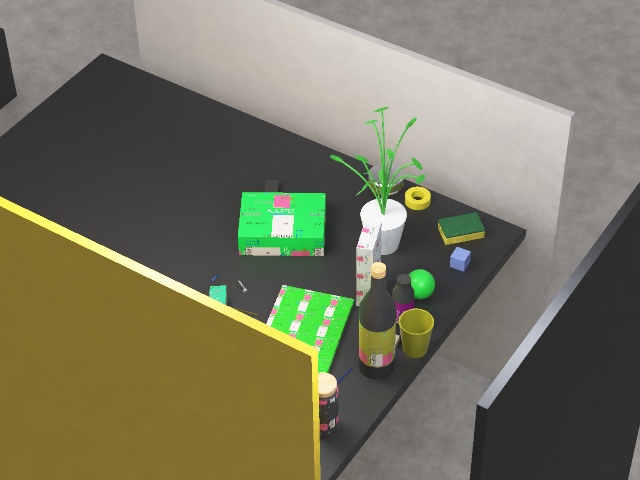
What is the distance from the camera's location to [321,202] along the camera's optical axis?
350.5 cm

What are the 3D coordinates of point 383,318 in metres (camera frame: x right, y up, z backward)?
(0.129, -0.160, -3.070)

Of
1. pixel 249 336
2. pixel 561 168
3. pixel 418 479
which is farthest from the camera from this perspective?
pixel 418 479

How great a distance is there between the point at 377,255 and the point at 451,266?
222 millimetres

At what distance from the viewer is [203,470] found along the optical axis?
3.146 meters

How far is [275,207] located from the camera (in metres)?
3.495

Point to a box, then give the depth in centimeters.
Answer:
(367,256), 323.5 centimeters

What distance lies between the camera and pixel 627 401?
137.03 inches

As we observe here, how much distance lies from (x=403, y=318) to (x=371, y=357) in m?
0.125

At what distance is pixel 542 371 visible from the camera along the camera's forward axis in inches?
105.74

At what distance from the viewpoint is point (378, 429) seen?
4.092 m

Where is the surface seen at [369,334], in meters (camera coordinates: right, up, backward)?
(0.102, -0.194, -3.106)

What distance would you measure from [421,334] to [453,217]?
43.2cm

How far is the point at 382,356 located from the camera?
10.335ft

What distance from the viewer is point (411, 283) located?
10.911 ft

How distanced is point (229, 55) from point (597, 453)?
1423mm

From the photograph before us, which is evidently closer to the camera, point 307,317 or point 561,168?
point 307,317

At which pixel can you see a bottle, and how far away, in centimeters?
(403, 296), 323.4 centimeters

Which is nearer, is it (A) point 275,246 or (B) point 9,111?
(A) point 275,246
